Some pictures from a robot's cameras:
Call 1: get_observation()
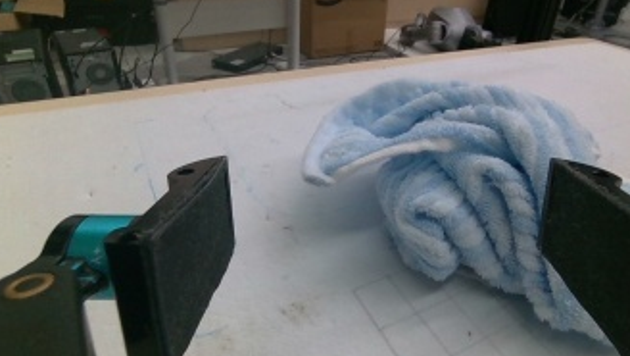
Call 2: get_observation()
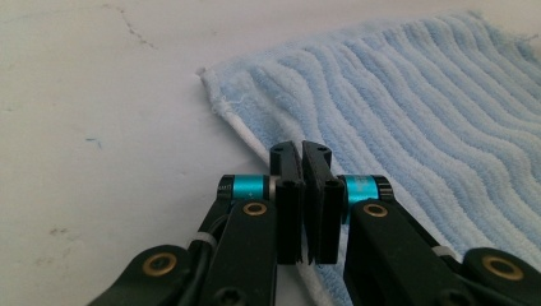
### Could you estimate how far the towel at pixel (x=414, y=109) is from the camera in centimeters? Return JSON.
{"estimate_cm": 15.7}

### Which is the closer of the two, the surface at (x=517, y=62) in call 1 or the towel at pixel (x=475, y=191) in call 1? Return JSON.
{"estimate": "towel at pixel (x=475, y=191) in call 1"}

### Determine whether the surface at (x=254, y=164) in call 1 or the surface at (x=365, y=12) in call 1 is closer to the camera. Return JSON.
{"estimate": "surface at (x=254, y=164) in call 1"}

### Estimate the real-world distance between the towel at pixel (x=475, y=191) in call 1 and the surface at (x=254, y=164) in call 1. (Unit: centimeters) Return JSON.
{"estimate_cm": 15.7}

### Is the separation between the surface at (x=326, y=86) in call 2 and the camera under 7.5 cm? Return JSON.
{"estimate": false}

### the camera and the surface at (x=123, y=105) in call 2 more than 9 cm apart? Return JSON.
{"estimate": true}

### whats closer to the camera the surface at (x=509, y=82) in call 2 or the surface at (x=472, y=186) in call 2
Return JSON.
{"estimate": "surface at (x=472, y=186) in call 2"}

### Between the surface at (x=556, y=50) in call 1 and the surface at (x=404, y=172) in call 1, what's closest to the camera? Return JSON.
{"estimate": "surface at (x=404, y=172) in call 1"}

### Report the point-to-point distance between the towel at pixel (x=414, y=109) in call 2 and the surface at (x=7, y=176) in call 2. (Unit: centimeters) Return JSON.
{"estimate_cm": 18.7}

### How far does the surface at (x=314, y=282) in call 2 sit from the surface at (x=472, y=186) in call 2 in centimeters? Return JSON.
{"estimate_cm": 10.3}

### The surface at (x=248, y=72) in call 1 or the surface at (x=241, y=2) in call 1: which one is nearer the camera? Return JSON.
{"estimate": "surface at (x=241, y=2) in call 1"}

